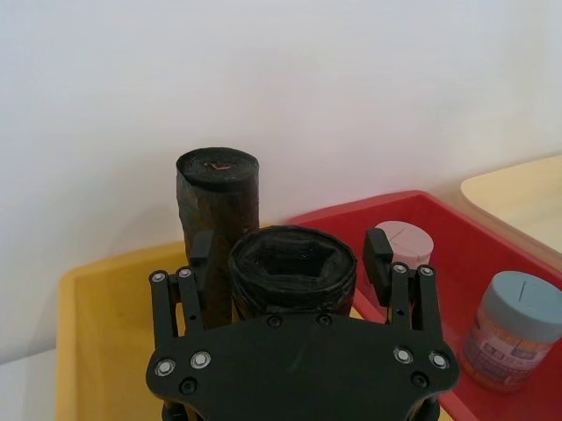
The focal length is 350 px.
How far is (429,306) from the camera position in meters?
0.136

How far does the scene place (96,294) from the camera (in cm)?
27.0

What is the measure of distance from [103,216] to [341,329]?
0.225 meters

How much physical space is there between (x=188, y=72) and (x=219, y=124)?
0.045 m

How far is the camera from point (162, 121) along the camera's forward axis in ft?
0.834

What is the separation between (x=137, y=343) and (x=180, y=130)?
0.577ft

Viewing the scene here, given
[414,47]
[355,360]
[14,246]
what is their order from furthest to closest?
[414,47] > [14,246] > [355,360]

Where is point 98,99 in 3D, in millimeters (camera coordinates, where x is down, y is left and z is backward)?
(-75, 121, -229)

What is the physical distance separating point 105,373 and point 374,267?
220mm

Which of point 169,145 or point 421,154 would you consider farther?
point 421,154

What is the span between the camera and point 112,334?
28.2 cm

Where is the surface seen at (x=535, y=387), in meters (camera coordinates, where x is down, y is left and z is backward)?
(0.142, -0.206, -0.276)

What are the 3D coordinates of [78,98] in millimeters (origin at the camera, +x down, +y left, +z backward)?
(-74, 132, -224)

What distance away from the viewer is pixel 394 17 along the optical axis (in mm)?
289

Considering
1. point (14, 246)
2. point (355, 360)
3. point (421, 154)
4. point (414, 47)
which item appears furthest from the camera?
point (421, 154)

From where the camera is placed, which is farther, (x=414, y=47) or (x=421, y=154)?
(x=421, y=154)

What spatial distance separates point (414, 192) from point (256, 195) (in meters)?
0.269

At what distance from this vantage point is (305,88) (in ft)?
0.955

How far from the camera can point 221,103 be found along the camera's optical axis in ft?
0.877

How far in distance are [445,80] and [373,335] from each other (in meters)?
0.337

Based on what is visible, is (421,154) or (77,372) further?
(421,154)

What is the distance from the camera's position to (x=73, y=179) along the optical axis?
0.805 feet

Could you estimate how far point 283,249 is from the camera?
0.512 ft
